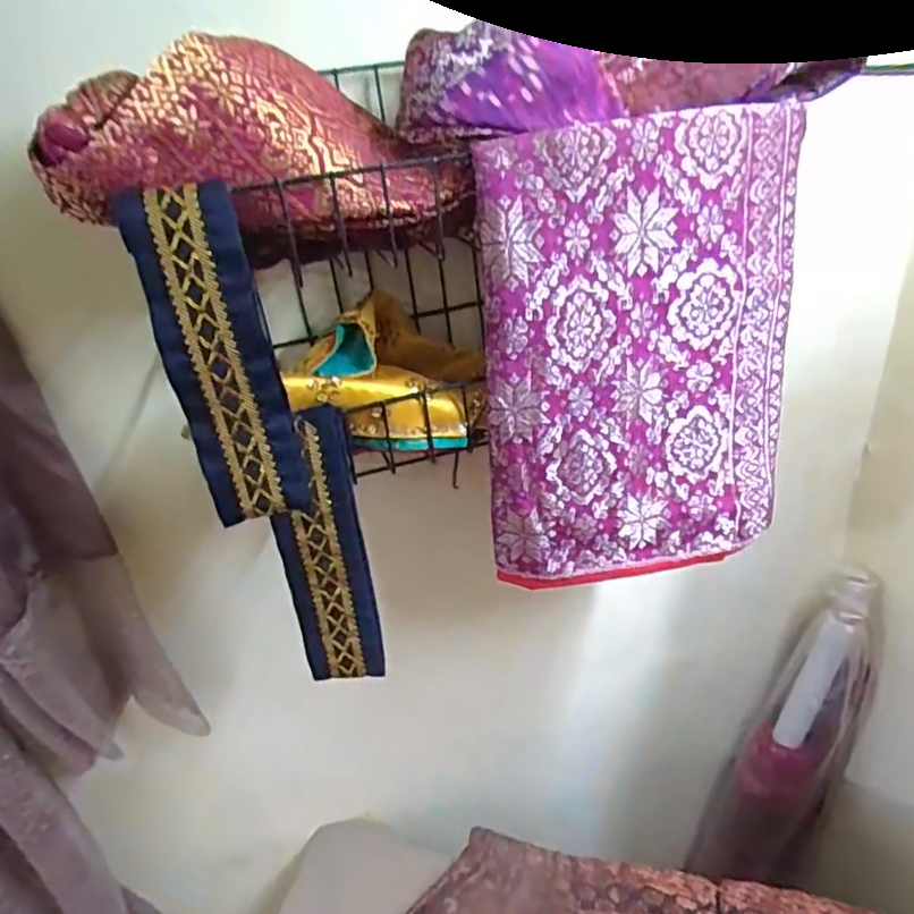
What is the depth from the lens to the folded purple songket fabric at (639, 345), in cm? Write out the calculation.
Edge pixels: (645, 115), (645, 573)
True span parallel to the image plane: about 30.2 cm
Span in pixels = 573 - 115 = 458 px
Focal length: about 640 px
Distance = focal length * true span / span in pixels = 640 * 30.2 / 458 = 42.2 cm
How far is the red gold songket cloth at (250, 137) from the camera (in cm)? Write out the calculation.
Edge pixels: (38, 117), (471, 228)
True span parallel to the image plane: about 23.4 cm
Span in pixels = sqrt((471 - 38)^2 + (228 - 117)^2) = 447 px
Distance = focal length * true span / span in pixels = 640 * 23.4 / 447 = 33.5 cm
